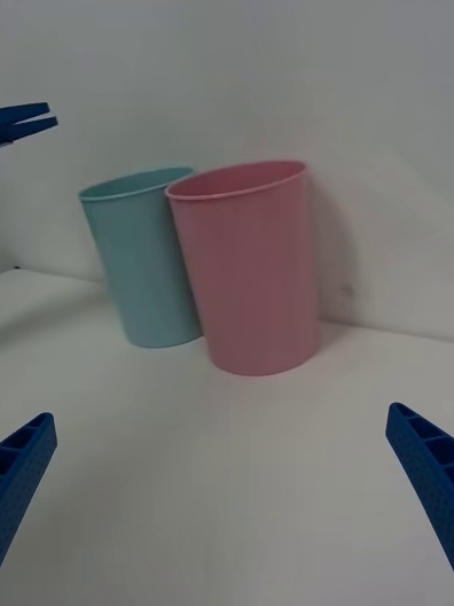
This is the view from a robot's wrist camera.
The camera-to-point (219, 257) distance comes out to 0.483 m.
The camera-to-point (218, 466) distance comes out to 0.427 m.
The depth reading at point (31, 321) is 0.808 m.
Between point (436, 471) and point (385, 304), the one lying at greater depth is point (385, 304).
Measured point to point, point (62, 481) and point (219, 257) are 0.276 m apart.
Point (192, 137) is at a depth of 0.631 m.
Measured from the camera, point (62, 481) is 0.443 m away.
